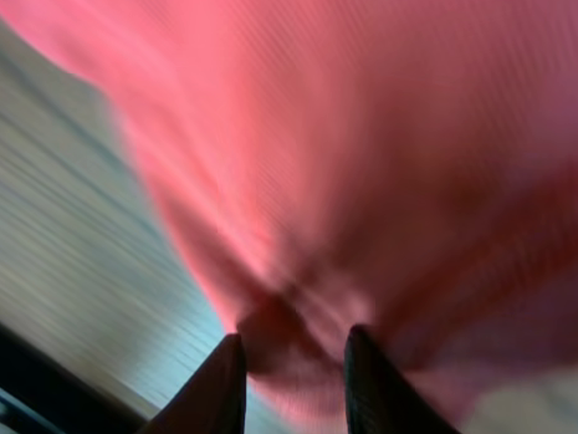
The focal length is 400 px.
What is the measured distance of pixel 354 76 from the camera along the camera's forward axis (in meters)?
0.089

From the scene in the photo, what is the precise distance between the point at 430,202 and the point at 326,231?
0.027m

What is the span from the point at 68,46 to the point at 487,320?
0.441 ft

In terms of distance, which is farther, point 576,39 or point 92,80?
point 92,80

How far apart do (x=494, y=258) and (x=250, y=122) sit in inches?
2.70

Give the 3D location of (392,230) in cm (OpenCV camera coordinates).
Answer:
(2.6, 0.3, 10.2)

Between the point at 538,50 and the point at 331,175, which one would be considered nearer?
the point at 538,50

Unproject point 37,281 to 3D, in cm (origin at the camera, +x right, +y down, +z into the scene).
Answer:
(-10.6, 2.7, 17.1)

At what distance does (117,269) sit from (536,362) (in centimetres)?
13.7

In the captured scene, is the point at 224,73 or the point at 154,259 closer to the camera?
the point at 224,73

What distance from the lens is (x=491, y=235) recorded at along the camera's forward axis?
9.5 centimetres

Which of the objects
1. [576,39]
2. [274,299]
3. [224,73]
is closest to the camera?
[576,39]

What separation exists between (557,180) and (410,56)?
1.62 inches

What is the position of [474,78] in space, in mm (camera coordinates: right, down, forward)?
(38, -28, 82)

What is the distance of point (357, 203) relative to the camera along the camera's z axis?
10.1 centimetres

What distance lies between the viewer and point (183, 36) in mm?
96

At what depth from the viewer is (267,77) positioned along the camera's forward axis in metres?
0.095

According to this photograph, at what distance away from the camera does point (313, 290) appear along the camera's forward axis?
0.116 meters

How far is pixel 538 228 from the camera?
0.298 feet

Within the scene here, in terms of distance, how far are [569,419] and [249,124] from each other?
0.120m

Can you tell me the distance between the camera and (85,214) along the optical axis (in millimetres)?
141

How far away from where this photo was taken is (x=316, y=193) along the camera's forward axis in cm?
10.3

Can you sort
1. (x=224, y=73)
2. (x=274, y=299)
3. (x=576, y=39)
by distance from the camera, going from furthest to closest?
(x=274, y=299)
(x=224, y=73)
(x=576, y=39)
